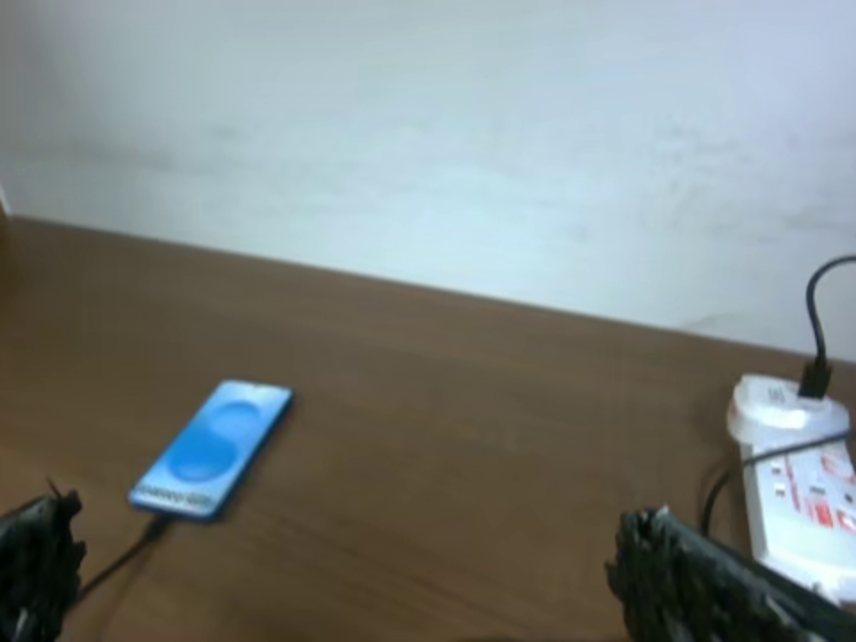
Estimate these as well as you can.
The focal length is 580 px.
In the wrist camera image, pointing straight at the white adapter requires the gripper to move down.
